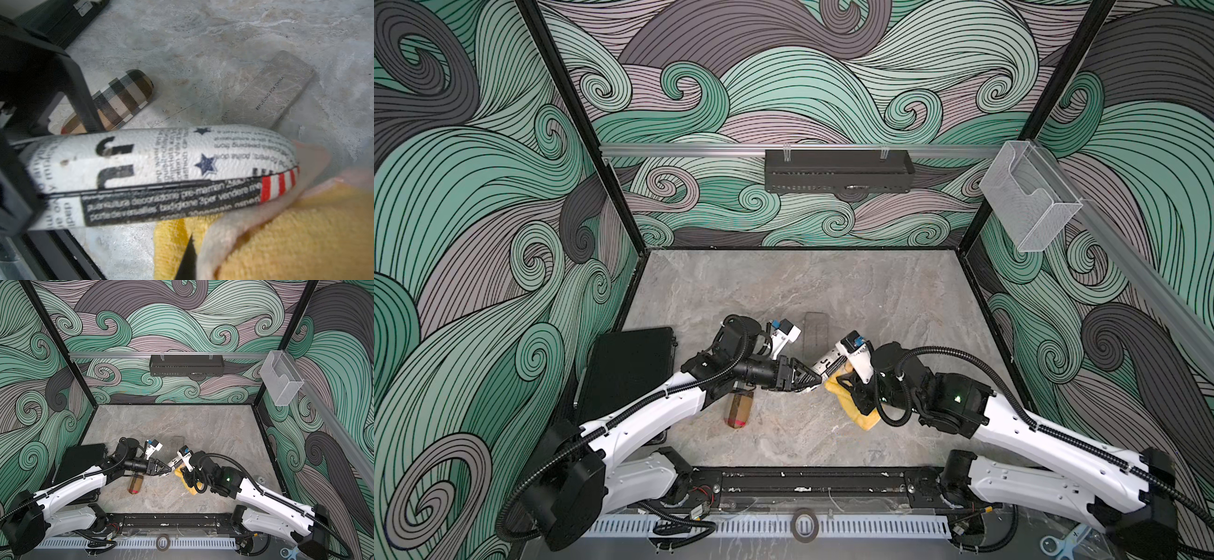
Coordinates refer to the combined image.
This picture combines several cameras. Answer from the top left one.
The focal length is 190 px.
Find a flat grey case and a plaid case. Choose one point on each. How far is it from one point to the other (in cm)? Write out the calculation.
Flat grey case: at (272, 91), depth ≈ 29.2 cm
Plaid case: at (117, 97), depth ≈ 30.1 cm
Offset across the image ≈ 24.4 cm
Depth offset = 30.1 − 29.2 = 0.9 cm
Straight-line distance = √(offset across the image² + depth offset²) = √(24.4² + 0.9²) = 24.4 cm
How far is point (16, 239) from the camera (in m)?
0.276
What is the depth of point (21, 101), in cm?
12.2
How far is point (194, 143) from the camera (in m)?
0.079
